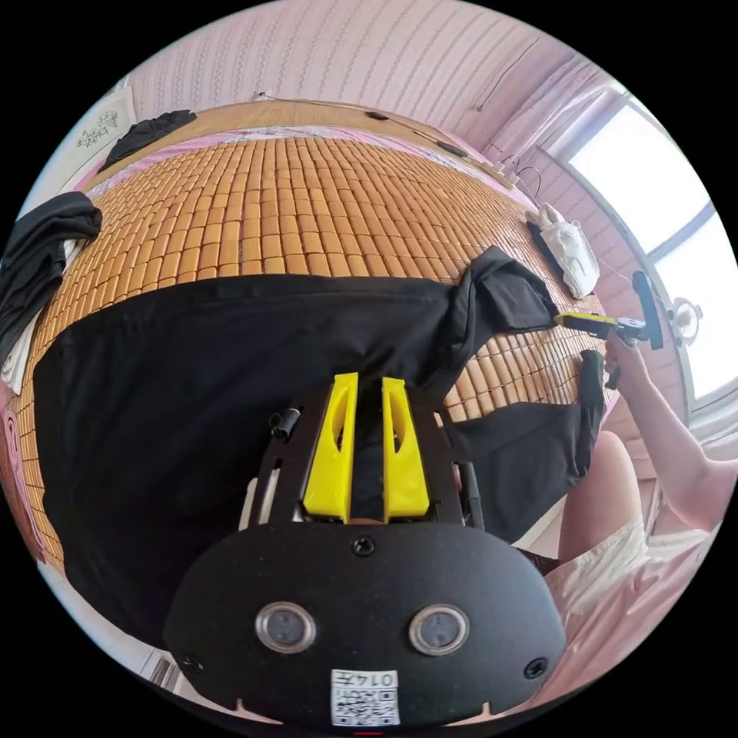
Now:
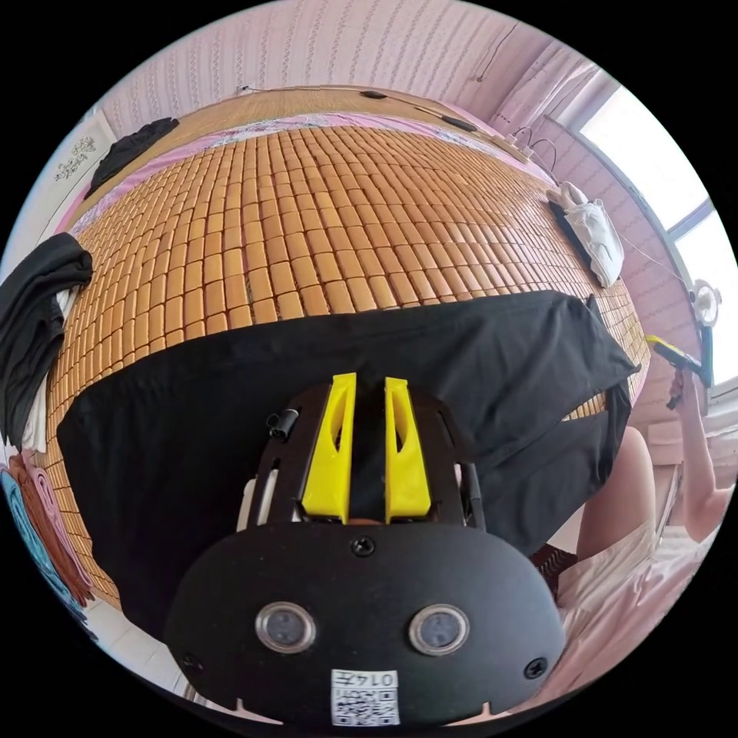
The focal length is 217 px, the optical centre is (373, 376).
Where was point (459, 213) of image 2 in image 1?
[436, 218]
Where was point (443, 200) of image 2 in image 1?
[422, 207]
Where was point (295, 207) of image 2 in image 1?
[291, 196]
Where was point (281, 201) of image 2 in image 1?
[280, 191]
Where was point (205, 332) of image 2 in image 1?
[195, 278]
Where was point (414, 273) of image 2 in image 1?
[389, 257]
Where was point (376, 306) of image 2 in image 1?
[350, 275]
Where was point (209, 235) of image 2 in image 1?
[213, 209]
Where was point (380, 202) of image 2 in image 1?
[365, 201]
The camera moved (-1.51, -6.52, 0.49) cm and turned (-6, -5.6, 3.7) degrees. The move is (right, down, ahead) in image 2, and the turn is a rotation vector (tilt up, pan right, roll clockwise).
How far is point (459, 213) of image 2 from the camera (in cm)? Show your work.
Same point in image 1: (436, 218)
Lens distortion: too large to triangulate
Depth ≈ 28.6 cm
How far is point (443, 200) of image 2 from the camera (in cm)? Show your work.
Same point in image 1: (422, 207)
Lens distortion: too large to triangulate
Depth ≈ 28.6 cm
